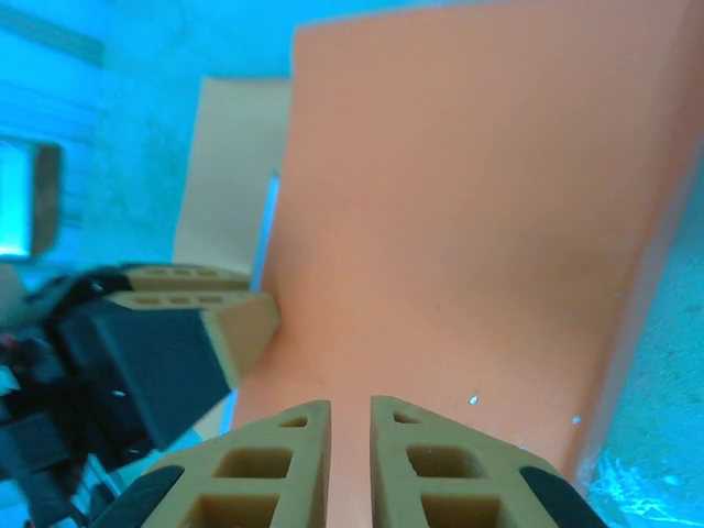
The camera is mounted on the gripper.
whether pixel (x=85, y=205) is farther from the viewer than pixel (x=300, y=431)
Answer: yep
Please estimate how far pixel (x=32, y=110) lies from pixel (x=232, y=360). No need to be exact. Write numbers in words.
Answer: fifty-five centimetres
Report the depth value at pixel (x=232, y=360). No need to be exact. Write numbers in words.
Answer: seventeen centimetres
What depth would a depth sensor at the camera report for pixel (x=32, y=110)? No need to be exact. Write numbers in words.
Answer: fifty-three centimetres
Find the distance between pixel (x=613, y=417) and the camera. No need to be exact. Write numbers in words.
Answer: seventeen centimetres
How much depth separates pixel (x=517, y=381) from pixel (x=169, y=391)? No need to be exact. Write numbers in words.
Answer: four centimetres
